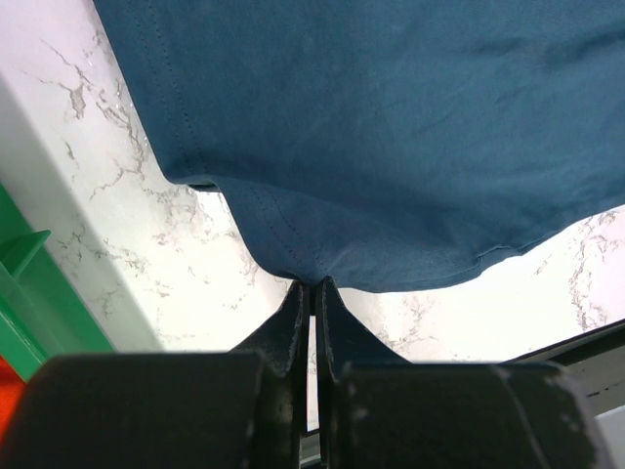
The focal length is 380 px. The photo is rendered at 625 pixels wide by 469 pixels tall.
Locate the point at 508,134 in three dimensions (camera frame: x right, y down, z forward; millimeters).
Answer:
(98, -53, 196)

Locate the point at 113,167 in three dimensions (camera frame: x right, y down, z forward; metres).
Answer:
(-0.089, -0.030, 0.166)

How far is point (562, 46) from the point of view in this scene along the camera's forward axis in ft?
0.592

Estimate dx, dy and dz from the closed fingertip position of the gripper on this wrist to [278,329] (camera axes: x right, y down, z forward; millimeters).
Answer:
(-8, 4, -57)

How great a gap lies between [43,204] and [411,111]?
17.2 cm

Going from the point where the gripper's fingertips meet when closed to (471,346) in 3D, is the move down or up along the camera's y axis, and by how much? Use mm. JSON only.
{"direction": "down", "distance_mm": 69}

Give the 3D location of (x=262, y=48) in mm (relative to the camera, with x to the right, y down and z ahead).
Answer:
(-22, -75, 151)

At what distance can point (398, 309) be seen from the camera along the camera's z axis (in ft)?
0.849

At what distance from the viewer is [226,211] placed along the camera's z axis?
0.191 metres

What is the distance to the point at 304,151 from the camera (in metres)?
0.177

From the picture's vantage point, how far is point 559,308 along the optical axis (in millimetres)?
306

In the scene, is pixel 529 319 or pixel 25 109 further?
pixel 529 319

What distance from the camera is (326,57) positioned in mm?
158

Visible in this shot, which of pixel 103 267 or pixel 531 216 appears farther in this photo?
pixel 531 216

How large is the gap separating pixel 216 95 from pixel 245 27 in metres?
0.028

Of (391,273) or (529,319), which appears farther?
(529,319)

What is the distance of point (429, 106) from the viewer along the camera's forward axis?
0.181 metres

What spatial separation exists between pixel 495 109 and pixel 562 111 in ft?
0.128

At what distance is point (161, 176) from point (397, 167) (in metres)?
0.114

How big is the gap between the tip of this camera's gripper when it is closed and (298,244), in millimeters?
33

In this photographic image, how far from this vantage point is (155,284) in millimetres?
202

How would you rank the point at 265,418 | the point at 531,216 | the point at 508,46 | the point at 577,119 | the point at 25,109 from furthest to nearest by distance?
1. the point at 531,216
2. the point at 577,119
3. the point at 508,46
4. the point at 25,109
5. the point at 265,418

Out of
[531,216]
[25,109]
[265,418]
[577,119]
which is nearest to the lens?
[265,418]

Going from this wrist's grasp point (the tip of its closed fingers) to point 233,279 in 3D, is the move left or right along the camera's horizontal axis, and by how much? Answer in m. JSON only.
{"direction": "left", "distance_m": 0.045}

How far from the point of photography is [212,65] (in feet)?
0.493

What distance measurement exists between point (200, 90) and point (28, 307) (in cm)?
10.1

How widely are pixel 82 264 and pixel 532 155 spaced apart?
23.9 cm
